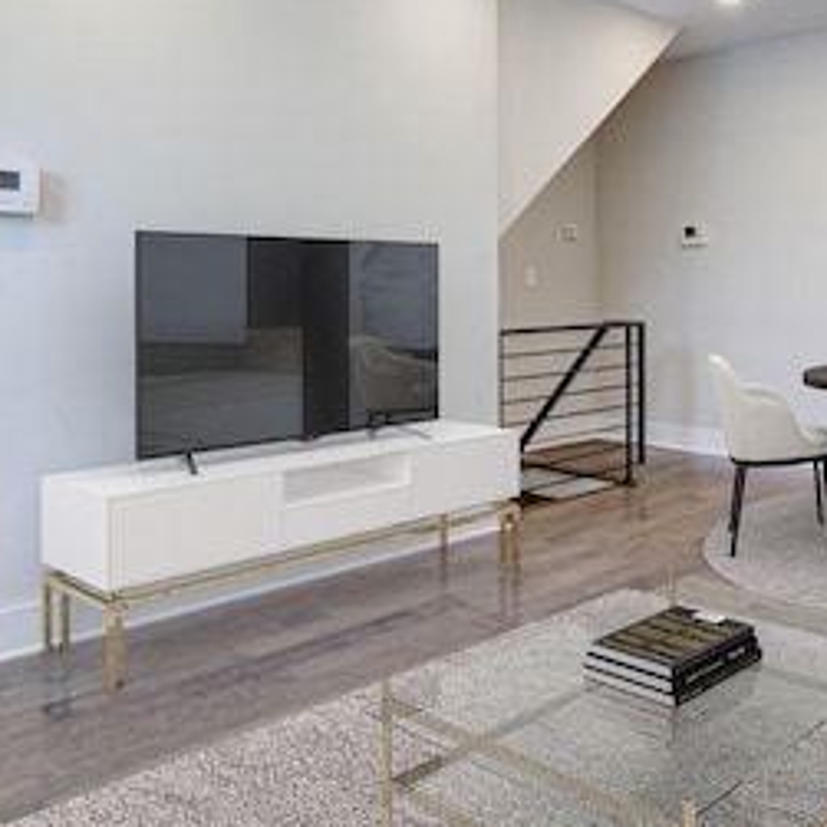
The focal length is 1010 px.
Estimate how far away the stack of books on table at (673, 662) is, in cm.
210.2
